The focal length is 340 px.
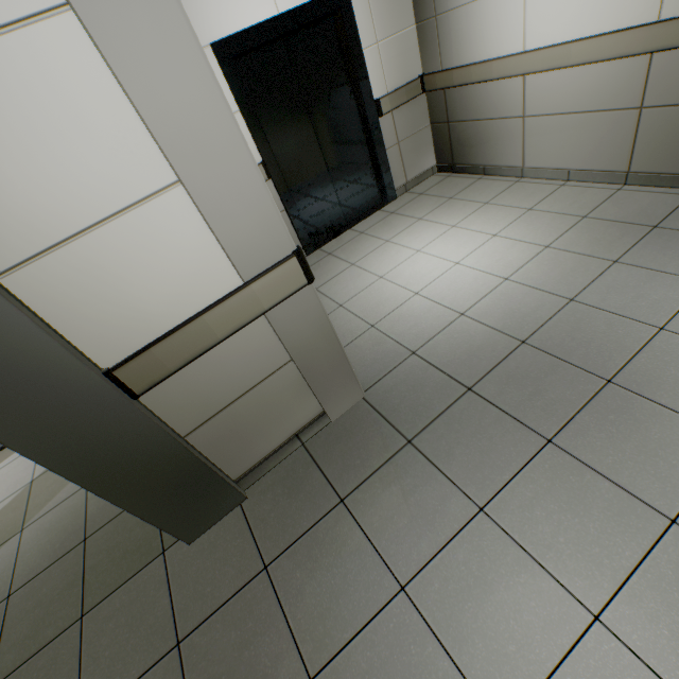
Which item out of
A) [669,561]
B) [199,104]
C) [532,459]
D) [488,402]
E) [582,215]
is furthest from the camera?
[582,215]

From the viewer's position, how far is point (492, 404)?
6.45ft

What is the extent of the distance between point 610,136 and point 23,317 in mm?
4212

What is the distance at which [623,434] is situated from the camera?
5.34 ft

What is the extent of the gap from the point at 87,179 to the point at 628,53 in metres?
3.66

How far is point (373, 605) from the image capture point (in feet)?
4.85

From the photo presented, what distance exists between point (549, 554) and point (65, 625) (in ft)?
8.30

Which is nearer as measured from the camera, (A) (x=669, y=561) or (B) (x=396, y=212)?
(A) (x=669, y=561)

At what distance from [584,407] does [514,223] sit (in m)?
2.08

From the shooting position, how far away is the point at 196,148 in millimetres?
1234

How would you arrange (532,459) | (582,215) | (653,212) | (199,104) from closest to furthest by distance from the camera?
(199,104), (532,459), (653,212), (582,215)

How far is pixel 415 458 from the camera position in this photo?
189cm

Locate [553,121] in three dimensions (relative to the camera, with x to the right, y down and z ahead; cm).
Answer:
(204, -208, 323)

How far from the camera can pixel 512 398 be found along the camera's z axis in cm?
195

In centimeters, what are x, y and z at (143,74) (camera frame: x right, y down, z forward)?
(-62, -84, 108)

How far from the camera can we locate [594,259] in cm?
252

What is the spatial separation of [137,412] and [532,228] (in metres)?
3.33

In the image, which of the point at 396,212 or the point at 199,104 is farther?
the point at 396,212

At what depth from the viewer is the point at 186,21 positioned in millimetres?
1080

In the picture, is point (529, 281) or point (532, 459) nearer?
point (532, 459)

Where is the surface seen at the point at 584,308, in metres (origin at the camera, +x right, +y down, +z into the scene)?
(1.61, -0.21, 2.24)

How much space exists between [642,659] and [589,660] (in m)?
0.16

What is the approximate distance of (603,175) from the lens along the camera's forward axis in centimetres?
315
